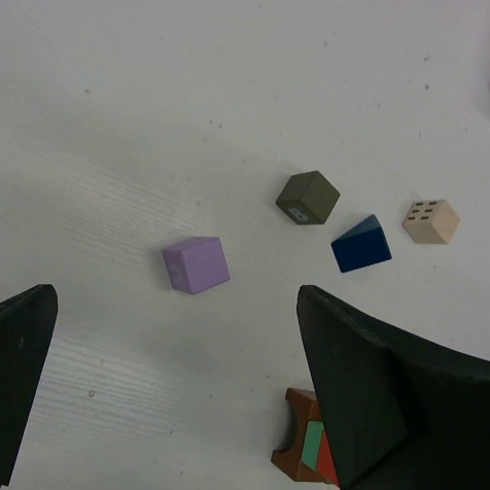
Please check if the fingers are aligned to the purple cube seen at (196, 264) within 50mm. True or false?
false
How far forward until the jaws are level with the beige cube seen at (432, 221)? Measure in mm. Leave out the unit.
164
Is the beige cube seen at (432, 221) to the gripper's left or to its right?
right
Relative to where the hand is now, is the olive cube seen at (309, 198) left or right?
right
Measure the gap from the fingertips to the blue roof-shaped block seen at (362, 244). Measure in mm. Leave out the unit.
230
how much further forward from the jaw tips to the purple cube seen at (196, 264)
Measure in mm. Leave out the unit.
77
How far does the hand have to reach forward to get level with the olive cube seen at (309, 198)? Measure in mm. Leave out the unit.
136
